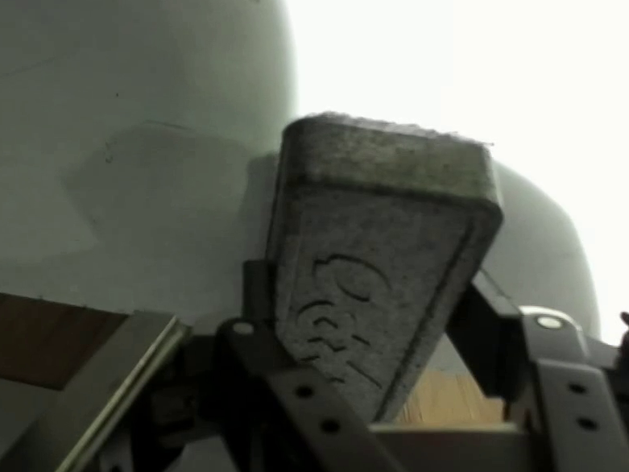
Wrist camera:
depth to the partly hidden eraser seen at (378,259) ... 14 cm
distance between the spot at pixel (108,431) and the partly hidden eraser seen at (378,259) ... 7 cm
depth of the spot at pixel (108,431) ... 9 cm
